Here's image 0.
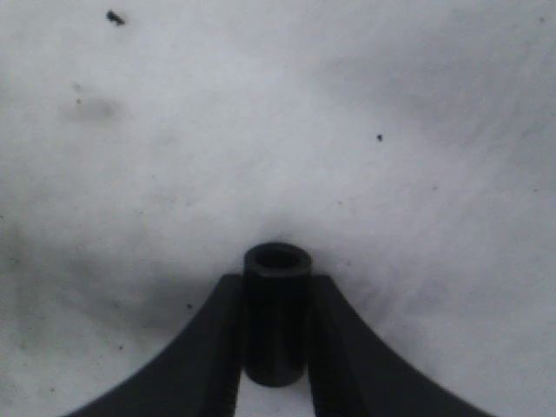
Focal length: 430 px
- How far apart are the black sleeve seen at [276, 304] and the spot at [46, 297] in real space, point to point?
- 7.3cm
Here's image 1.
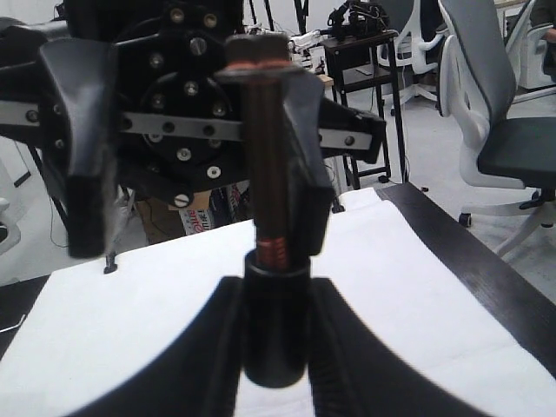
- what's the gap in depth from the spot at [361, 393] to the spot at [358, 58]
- 203.5cm
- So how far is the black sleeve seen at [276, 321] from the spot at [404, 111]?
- 377.8cm
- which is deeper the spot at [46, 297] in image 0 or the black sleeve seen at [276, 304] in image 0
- the spot at [46, 297] in image 0
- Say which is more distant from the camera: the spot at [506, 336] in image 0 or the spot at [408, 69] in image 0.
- the spot at [506, 336] in image 0
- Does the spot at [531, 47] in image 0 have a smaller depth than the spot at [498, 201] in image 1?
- yes
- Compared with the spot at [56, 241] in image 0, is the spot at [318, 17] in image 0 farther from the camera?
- no
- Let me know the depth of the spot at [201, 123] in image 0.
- 11.1cm
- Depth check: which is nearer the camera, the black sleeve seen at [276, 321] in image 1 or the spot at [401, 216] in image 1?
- the black sleeve seen at [276, 321] in image 1
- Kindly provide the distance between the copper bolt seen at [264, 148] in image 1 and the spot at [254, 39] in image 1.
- 2.4cm
